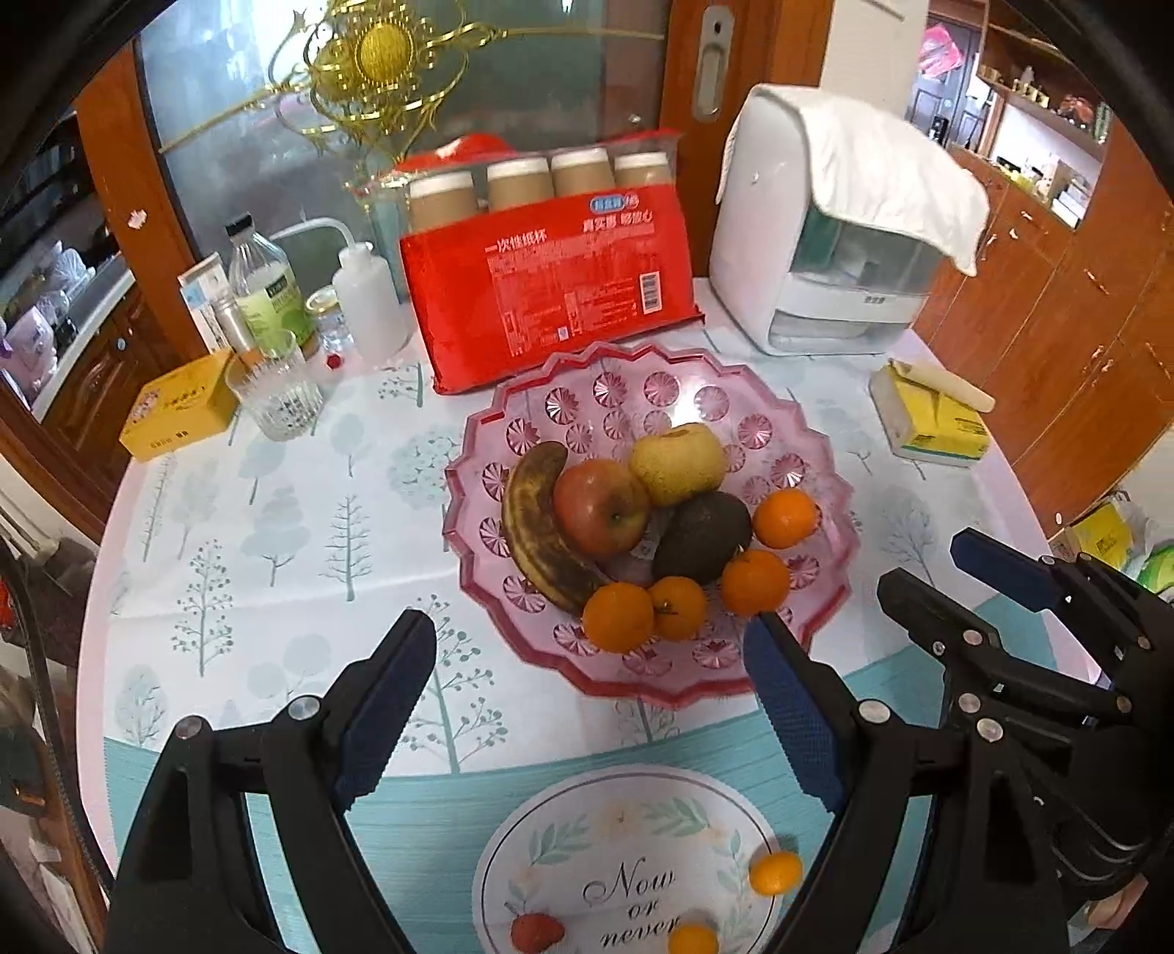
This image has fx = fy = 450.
Input: Hey, the place where the avocado at (711,525) is: how would the brown banana at (560,574) have to move to get there, in the camera's left/right, up/down and forward/back?
[A] left: 0.096 m, down: 0.028 m, forward: 0.022 m [B] right: 0.096 m, down: 0.028 m, forward: 0.022 m [C] right: 0.096 m, up: 0.028 m, forward: 0.022 m [D] left: 0.096 m, up: 0.028 m, forward: 0.022 m
Output: C
Input: Is the red apple thinner than 0.043 m across?
[A] Yes [B] No
Output: B
